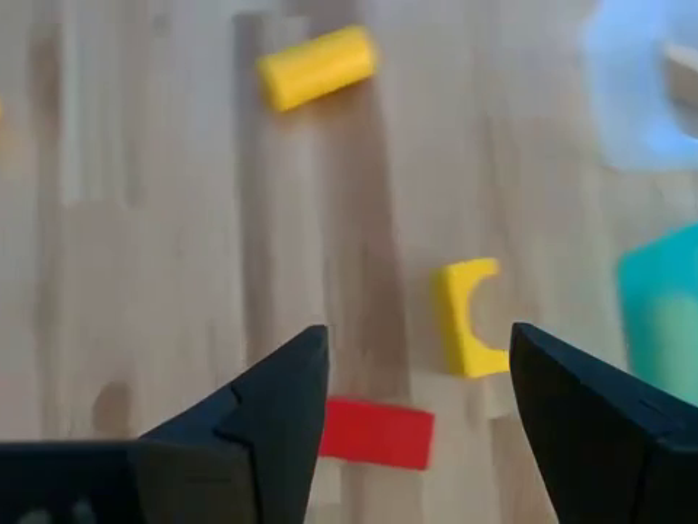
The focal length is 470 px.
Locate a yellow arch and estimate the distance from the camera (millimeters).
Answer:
(458, 322), 242 millimeters

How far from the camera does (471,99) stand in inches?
11.77

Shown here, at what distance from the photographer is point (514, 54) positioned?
310 mm

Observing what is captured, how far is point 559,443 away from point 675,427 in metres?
0.025

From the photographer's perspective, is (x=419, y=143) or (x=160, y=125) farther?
(x=419, y=143)

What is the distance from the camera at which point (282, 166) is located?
271mm

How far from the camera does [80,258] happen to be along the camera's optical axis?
9.68 inches

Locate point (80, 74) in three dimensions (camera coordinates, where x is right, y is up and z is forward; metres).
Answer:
(-0.143, 0.100, 0.261)

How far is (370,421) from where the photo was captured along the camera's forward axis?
0.251 m

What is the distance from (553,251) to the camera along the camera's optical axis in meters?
0.292

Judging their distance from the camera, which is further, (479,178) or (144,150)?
(479,178)

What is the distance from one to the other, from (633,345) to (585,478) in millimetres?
257

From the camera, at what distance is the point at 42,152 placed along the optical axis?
251mm

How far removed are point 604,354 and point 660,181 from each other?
13.2 centimetres

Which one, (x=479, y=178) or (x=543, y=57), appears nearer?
(x=479, y=178)

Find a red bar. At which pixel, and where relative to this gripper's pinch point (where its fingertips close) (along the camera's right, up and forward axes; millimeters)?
(378, 431), offset (-2, -71, 142)

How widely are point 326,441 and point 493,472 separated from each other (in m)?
0.099

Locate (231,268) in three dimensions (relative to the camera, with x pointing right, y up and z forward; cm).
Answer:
(-6.2, -0.4, 25.7)

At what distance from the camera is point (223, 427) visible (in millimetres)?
63
